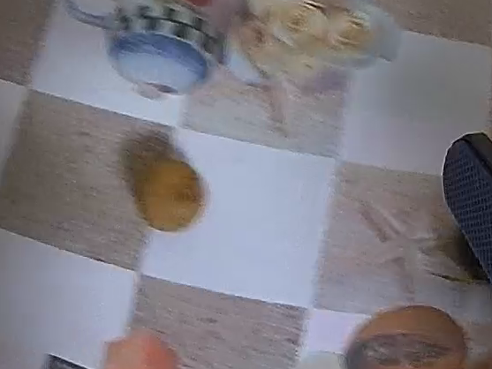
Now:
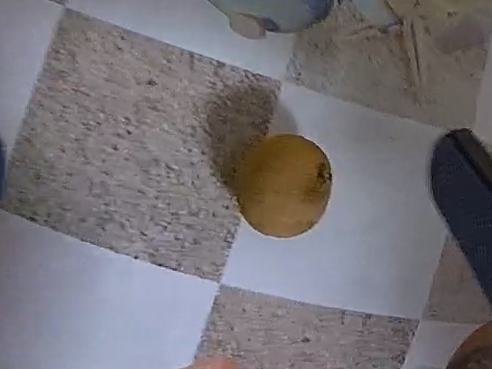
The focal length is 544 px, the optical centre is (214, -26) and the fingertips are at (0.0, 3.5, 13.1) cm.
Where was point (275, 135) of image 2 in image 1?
[160, 160]
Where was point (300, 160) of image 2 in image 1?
[172, 174]
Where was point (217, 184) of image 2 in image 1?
[133, 200]
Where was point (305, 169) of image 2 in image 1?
[175, 180]
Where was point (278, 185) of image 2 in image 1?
[156, 190]
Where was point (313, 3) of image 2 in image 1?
[195, 70]
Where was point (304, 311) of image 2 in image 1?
[207, 296]
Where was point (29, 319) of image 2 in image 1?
[8, 301]
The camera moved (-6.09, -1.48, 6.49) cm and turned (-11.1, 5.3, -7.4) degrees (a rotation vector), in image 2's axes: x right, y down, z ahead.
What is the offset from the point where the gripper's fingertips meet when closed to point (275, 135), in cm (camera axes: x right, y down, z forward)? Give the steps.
In image 1: (160, 160)
Lens distortion: small
Without the rotation = (160, 160) rotated by (11.1, -5.3, 7.4) degrees = (96, 39)
Disparity in x = 96 - 275 = -179 px
Pixels from centre = 96 - 214 = -118 px
Depth = (focal length * move right - pixels from centre * move ahead) / disparity = (544 * (-6.09) - (-118) * 6.49) / (-179) = (-3312.96 - (-765.82)) / (-179) = -2547.14 / (-179) = 14.2 cm
Right of the camera: about 1.6 cm
Down from the camera: about 4.4 cm
Offset = (right, down, depth) - fingertips = (1.6, 4.4, 14.2) - (0.0, 3.5, 13.1) = (1.6, 0.9, 1.1) cm
Between the fingers? maybe
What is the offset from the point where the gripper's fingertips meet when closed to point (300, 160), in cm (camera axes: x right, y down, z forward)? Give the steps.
In image 1: (172, 174)
Lens distortion: large, but it mostly cancels out here
Without the rotation = (172, 174) rotated by (11.1, -5.3, 7.4) degrees = (106, 53)
Disparity in x = 106 - 300 = -194 px
Pixels from centre = 106 - 214 = -108 px
Depth = (focal length * move right - pixels from centre * move ahead) / disparity = (544 * (-6.09) - (-108) * 6.49) / (-194) = (-3312.96 - (-700.92)) / (-194) = -2612.04 / (-194) = 13.5 cm
Right of the camera: about 2.3 cm
Down from the camera: about 4.9 cm
Offset = (right, down, depth) - fingertips = (2.3, 4.9, 13.5) - (0.0, 3.5, 13.1) = (2.3, 1.4, 0.4) cm
Between the fingers? maybe
